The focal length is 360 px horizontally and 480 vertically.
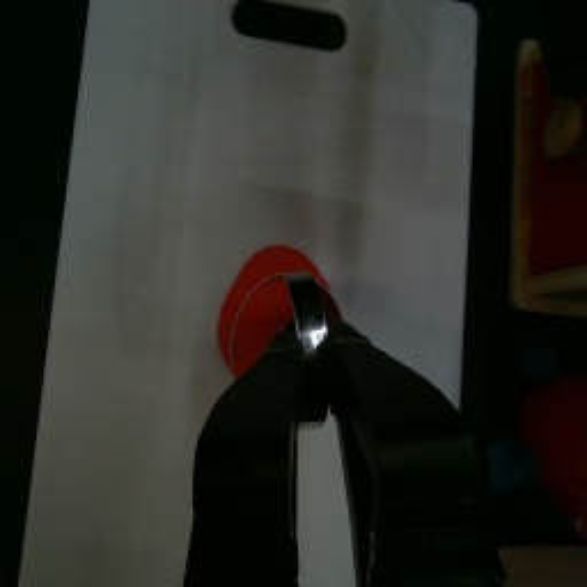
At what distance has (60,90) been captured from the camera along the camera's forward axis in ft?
0.805

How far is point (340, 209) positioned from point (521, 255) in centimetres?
13.3

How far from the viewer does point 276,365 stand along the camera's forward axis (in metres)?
0.102

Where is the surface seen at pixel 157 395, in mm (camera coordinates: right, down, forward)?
(-91, 51, 238)

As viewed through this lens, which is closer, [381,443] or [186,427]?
[381,443]

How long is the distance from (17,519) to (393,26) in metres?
0.361

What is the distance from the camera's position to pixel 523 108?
0.264m

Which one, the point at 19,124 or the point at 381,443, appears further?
the point at 19,124

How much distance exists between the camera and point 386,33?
265mm

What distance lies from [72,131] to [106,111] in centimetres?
2.5

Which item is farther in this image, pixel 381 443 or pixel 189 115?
pixel 189 115

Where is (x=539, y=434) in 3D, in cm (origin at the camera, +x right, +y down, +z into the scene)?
(16.2, 6.9, 23.3)

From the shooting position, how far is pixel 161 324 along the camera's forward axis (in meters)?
0.241

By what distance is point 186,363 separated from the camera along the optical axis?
0.241 m

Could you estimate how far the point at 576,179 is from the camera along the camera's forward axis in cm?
22.5

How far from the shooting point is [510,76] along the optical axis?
270mm

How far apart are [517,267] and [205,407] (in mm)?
232

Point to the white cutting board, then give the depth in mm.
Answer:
(163,209), 246 mm
